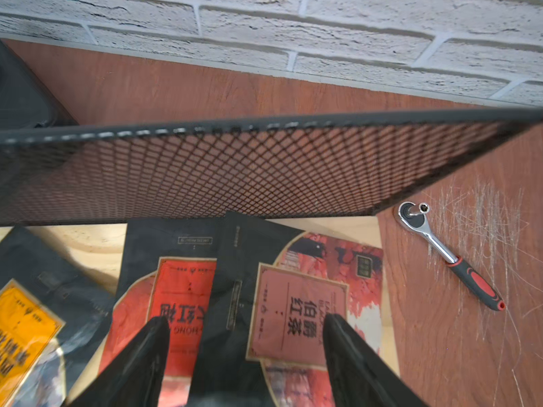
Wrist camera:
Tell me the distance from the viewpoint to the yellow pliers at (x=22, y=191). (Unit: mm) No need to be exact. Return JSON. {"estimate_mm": null}
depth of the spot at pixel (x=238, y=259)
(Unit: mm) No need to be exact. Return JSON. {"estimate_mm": 118}
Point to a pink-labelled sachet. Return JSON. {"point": [299, 306]}
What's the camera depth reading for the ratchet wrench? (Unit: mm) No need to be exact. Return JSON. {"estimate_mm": 304}
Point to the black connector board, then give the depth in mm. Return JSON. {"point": null, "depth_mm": null}
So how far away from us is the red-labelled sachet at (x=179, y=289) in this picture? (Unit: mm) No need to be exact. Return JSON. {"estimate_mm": 118}
